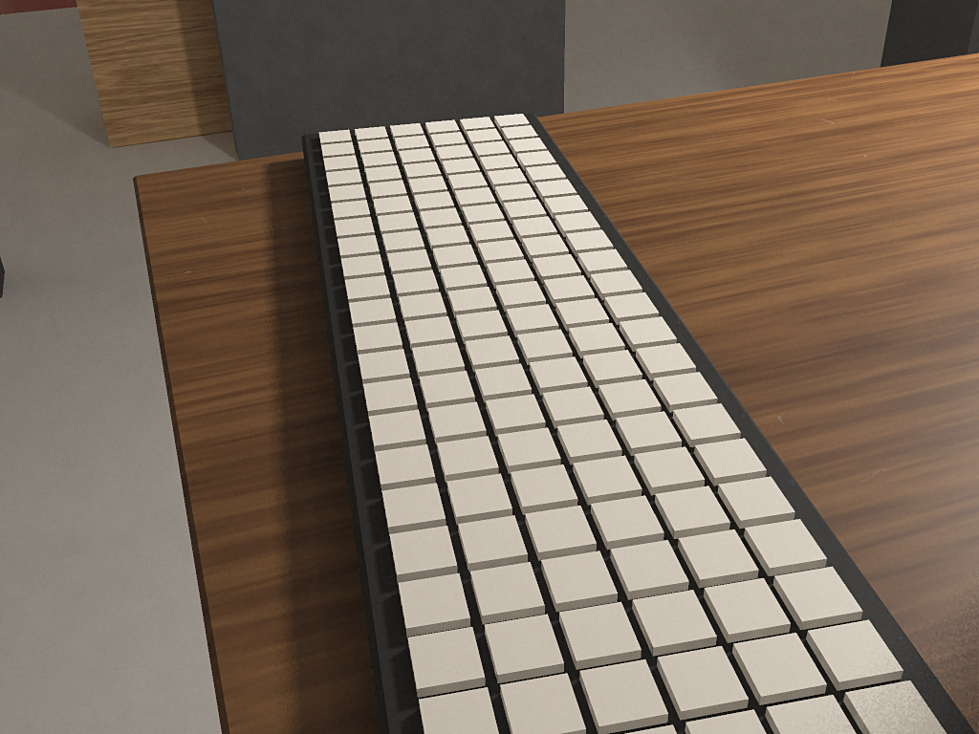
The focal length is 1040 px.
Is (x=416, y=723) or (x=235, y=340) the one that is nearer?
(x=416, y=723)

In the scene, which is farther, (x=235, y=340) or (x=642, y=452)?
(x=235, y=340)

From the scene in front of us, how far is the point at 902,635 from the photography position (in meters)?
0.253

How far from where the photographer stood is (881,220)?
1.583 ft

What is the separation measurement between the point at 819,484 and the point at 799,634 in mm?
80

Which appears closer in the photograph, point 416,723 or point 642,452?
point 416,723

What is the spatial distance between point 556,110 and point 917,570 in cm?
270.1

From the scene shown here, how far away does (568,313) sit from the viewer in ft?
1.255

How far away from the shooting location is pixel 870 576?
0.949 ft

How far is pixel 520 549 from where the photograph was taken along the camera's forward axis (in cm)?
27.8

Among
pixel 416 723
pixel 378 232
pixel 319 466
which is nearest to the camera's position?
pixel 416 723

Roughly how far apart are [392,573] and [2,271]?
211.2 cm

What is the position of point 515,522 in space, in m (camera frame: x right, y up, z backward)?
(0.007, -0.043, -0.287)

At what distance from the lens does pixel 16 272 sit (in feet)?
7.105

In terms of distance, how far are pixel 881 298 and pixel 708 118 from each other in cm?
22.0

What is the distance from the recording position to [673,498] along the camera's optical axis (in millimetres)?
294

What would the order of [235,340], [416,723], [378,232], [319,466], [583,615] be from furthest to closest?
[378,232] > [235,340] > [319,466] > [583,615] > [416,723]

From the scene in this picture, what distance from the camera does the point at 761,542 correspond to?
27.8 cm

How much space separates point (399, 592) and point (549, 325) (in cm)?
13.7

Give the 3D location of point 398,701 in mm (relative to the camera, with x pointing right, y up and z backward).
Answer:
(-21, -77, -240)

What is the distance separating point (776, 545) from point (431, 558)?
0.302 ft

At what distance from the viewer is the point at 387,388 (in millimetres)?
344

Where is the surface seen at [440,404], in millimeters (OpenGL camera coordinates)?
(-16, -12, -338)
